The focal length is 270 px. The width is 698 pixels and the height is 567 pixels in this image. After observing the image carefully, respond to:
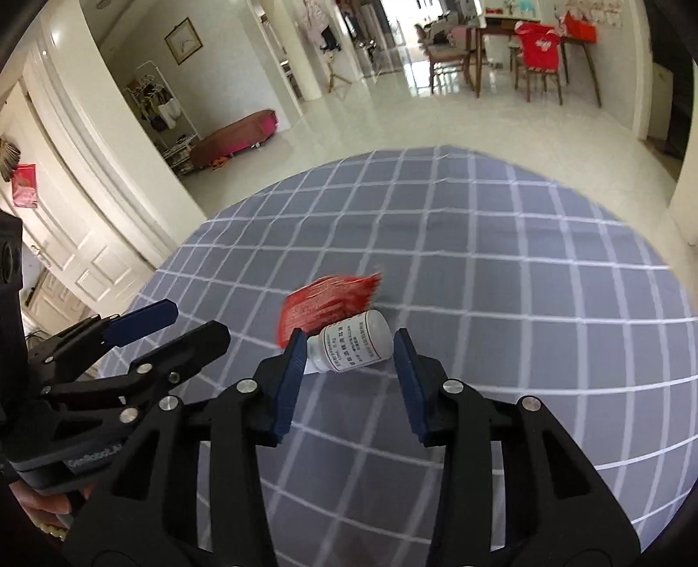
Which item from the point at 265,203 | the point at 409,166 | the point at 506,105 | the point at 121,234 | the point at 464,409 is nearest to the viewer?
the point at 464,409

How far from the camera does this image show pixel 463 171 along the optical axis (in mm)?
187

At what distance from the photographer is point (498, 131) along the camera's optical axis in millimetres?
1493

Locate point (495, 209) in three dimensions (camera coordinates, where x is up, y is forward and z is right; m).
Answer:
(0.038, 0.154, 0.093)

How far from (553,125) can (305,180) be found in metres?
2.19

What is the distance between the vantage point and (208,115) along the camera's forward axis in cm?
261.1

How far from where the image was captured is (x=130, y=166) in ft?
3.52

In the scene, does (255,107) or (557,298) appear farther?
(255,107)

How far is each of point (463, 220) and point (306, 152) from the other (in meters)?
2.19

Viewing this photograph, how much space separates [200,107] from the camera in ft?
8.29

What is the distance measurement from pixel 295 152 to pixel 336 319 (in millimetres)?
2332

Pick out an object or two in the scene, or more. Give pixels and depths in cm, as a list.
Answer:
- red wrapper (327,301): 13.6 cm
- white bottle (350,341): 10.9 cm

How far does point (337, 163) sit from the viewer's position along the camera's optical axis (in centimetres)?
25.6

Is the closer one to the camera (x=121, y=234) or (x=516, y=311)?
(x=516, y=311)

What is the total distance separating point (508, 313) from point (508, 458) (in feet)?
0.24

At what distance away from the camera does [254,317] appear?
0.535 ft

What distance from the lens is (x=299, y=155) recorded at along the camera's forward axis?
2105mm

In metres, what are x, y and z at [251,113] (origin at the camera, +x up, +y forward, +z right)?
(1.787, 2.575, -1.150)
